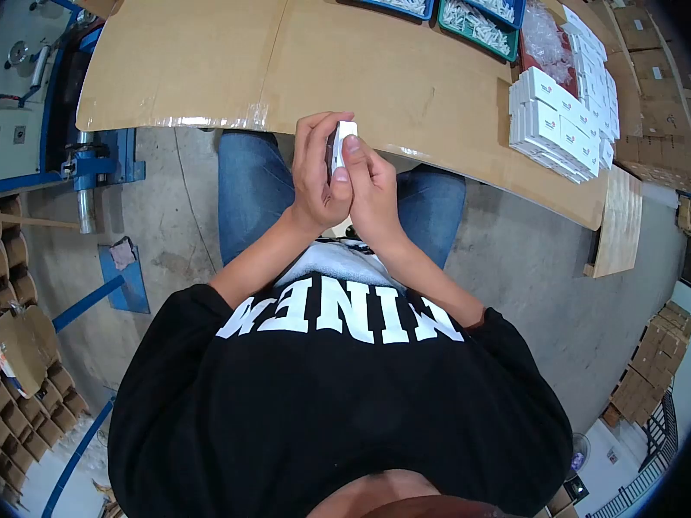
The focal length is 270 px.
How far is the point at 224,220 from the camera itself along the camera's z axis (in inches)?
19.68

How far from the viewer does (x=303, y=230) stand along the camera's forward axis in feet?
1.090

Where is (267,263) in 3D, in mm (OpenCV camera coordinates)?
(-101, 7, 335)

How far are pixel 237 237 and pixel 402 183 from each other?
449 mm

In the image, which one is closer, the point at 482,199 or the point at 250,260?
the point at 250,260

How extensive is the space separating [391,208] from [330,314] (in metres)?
0.137

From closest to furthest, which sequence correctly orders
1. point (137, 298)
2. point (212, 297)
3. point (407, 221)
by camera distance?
point (212, 297)
point (407, 221)
point (137, 298)

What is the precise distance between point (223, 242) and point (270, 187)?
149 millimetres

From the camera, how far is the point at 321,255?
34.0 cm

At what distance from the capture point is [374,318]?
27.0 centimetres

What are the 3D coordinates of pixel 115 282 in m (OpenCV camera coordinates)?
(-1.403, 0.163, 1.166)

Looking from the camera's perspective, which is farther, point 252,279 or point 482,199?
point 482,199

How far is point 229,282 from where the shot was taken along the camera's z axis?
0.335 metres

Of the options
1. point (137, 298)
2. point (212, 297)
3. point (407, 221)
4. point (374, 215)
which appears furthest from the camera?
point (137, 298)

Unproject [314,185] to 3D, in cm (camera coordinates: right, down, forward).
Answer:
(-3.2, -7.8, 27.5)

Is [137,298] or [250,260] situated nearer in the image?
[250,260]

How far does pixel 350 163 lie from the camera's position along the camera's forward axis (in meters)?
0.260

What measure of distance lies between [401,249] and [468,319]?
0.161 m

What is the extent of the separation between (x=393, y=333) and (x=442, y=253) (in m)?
0.395

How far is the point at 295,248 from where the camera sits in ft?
1.115

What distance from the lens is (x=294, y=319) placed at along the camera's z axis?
0.792ft

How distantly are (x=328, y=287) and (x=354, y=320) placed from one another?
49 mm

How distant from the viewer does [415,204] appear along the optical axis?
569 millimetres
